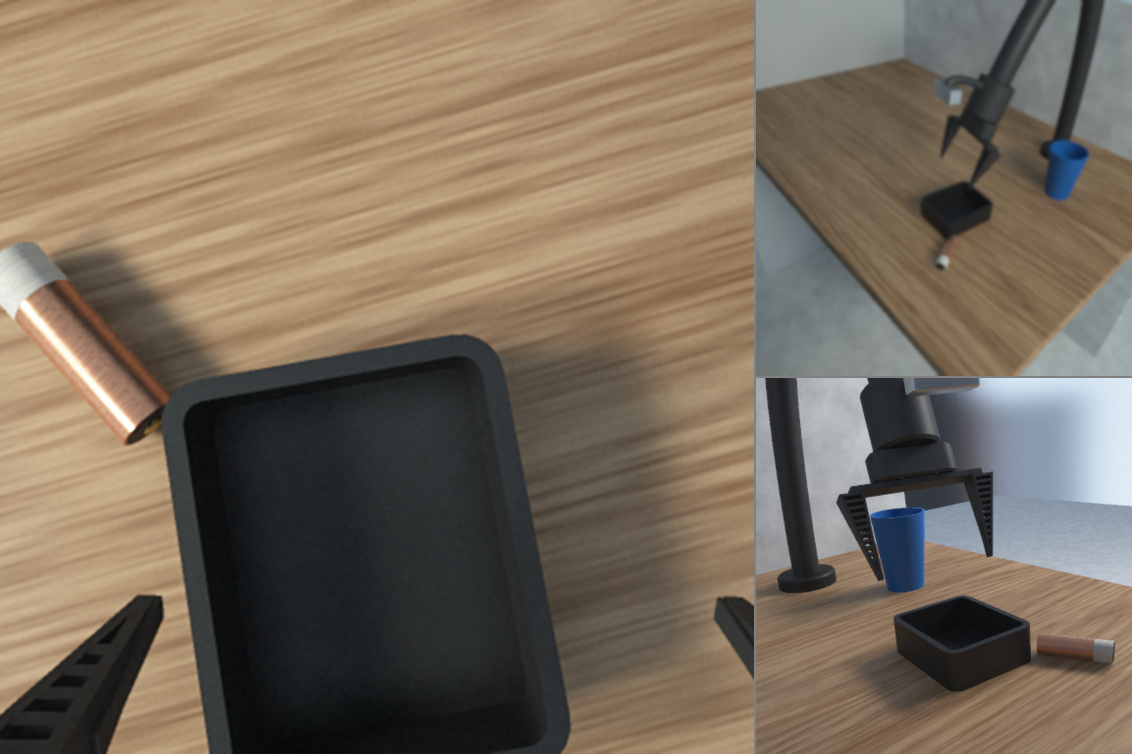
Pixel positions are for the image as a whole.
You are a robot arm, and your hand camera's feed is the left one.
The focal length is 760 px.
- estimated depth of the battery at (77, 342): 9 inches.
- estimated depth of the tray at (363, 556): 9 inches.
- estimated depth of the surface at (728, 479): 10 inches.
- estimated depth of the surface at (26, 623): 10 inches.
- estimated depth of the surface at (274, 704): 9 inches.
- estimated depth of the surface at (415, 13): 10 inches.
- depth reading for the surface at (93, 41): 10 inches.
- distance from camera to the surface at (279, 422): 10 inches.
